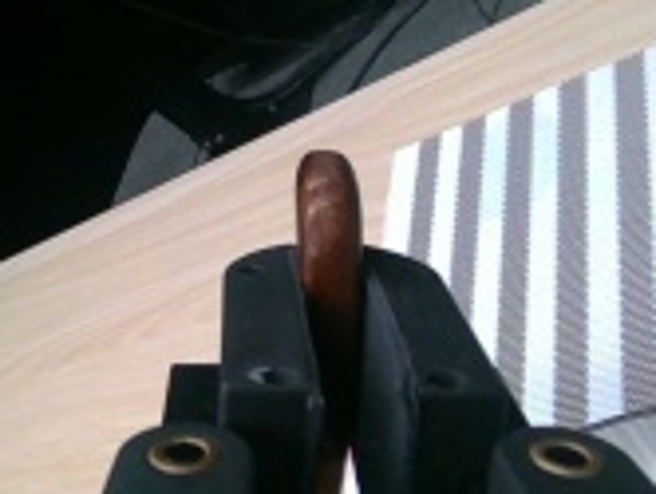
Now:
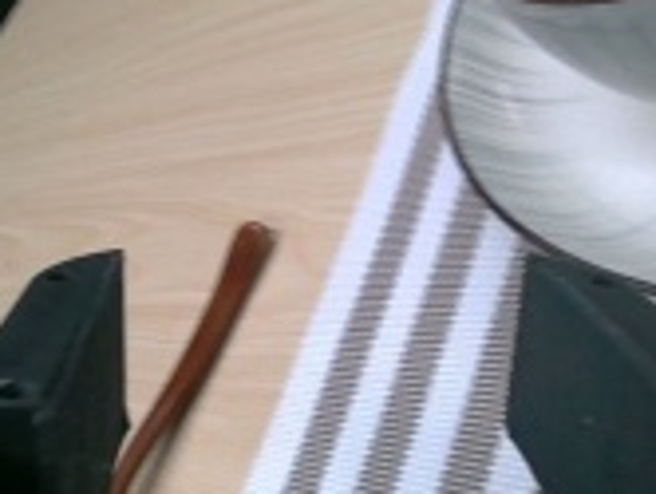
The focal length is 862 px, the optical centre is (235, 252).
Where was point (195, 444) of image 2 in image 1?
out of view
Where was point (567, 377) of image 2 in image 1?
on the gripper
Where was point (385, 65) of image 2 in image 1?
out of view
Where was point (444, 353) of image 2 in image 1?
out of view
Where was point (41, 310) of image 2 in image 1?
on the gripper
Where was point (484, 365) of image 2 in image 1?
out of view
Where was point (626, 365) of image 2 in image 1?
on the gripper
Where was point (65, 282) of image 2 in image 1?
on the gripper
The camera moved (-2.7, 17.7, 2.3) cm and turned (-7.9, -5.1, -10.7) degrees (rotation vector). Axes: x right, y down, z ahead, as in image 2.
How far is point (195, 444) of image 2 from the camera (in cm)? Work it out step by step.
Same point in image 1: out of view, so can't triangulate
Depth by eye ≈ 25.6 cm
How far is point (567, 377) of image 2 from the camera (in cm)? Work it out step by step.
Same point in image 1: it moves with the camera, so can't triangulate
Depth by eye ≈ 9.1 cm
